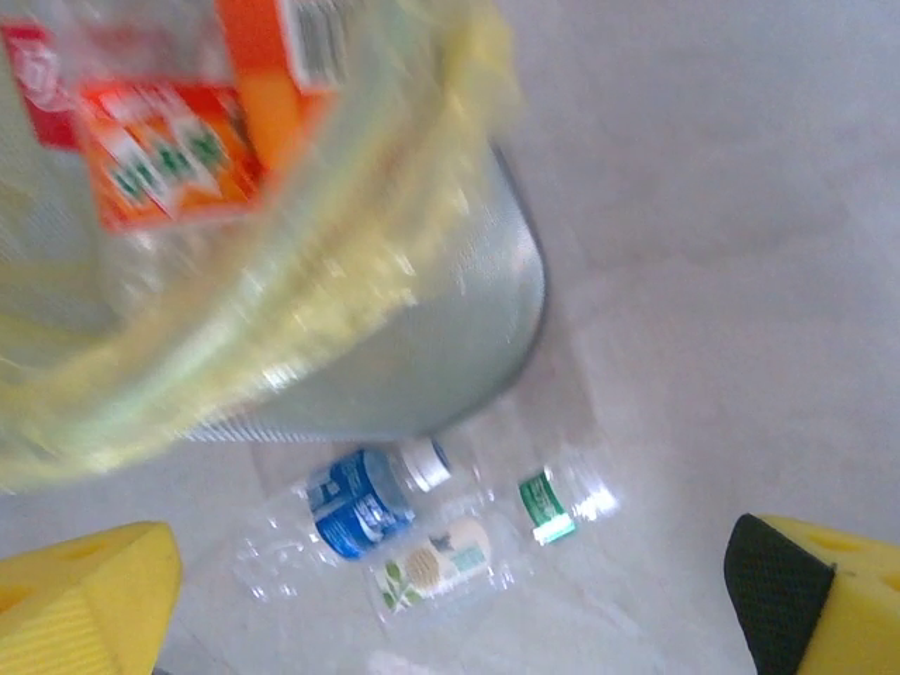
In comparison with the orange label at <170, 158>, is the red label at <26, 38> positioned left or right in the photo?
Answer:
left
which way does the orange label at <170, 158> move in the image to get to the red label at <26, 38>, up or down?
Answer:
up
